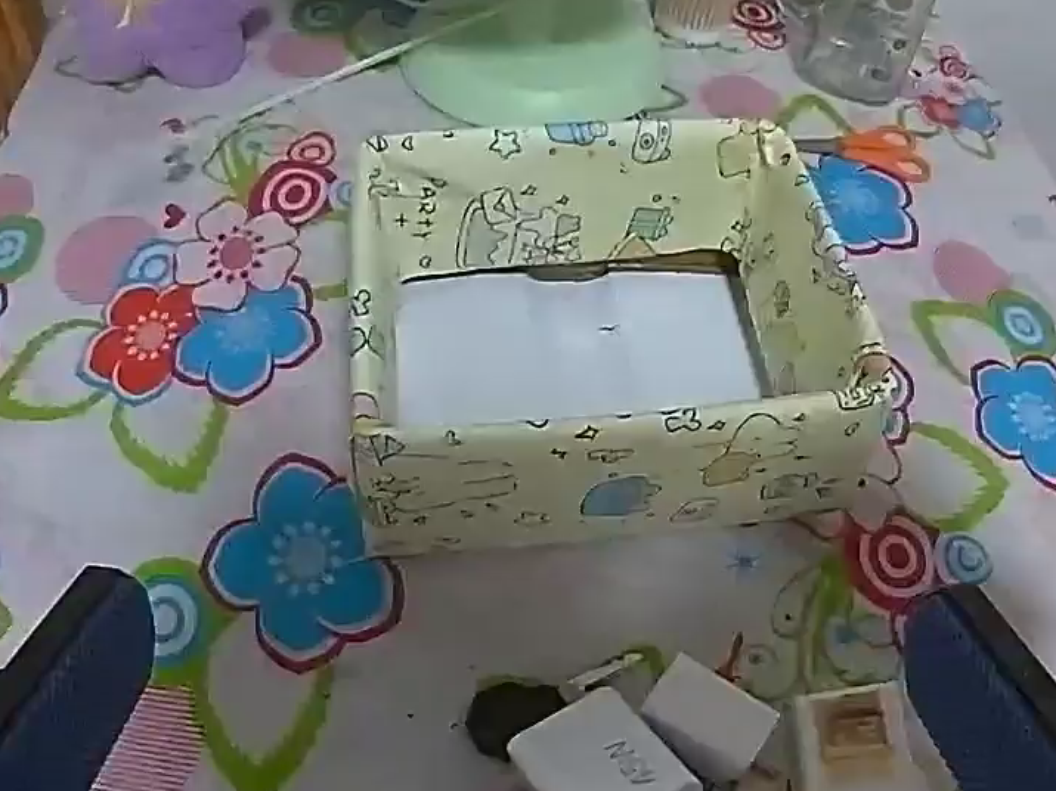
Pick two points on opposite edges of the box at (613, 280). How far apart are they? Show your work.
True span ≈ 17.6 cm
Edge pixels: (603, 124), (630, 529)
Span in the image = √((630 - 603)² + (529 - 124)²) = 406 px
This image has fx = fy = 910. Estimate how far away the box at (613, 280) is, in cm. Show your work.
Depth = focal length · true span / span in the image = 910 · 17.6 / 406 = 39.4 cm
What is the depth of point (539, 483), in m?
0.319
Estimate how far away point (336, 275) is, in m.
0.461
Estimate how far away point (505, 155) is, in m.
0.393
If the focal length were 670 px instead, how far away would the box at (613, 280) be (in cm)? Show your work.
Depth = focal length · true span / span in the image = 670 · 17.6 / 406 = 29.0 cm
